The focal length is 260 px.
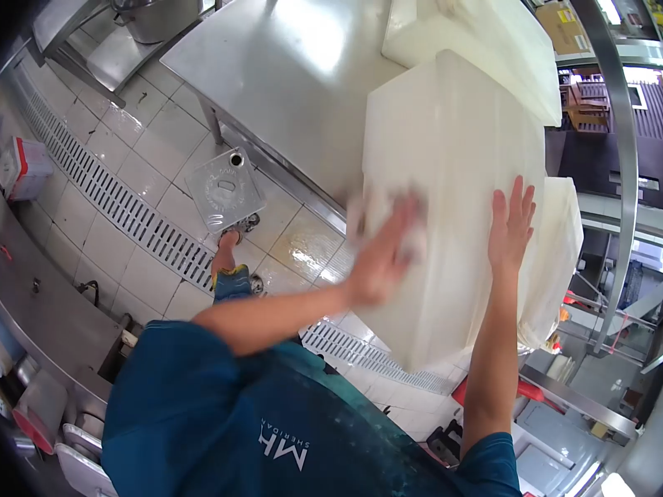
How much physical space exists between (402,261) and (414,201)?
0.076 m

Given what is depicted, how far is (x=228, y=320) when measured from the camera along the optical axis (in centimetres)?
30.2

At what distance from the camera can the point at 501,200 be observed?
11.59 inches

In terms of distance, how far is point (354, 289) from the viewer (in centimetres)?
33.3

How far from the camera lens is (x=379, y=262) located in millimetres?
315

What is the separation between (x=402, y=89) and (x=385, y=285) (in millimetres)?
287

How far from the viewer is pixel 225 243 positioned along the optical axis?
1.063 m

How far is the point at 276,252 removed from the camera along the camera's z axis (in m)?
1.268

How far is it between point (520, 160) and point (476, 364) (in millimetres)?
337

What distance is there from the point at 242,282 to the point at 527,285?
70.4cm

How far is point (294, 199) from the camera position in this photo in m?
1.258

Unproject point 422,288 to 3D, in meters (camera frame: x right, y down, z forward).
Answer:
(0.110, 0.049, 0.295)

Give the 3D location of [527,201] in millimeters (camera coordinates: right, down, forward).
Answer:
(321, -77, 324)

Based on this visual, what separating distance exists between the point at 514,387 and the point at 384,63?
63.1 centimetres

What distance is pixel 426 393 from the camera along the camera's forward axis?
2.018 meters

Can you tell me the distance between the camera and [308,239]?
4.361 feet

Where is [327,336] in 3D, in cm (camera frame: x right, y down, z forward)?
(-2.9, 54.5, 151.4)

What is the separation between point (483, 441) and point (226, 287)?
2.235 ft
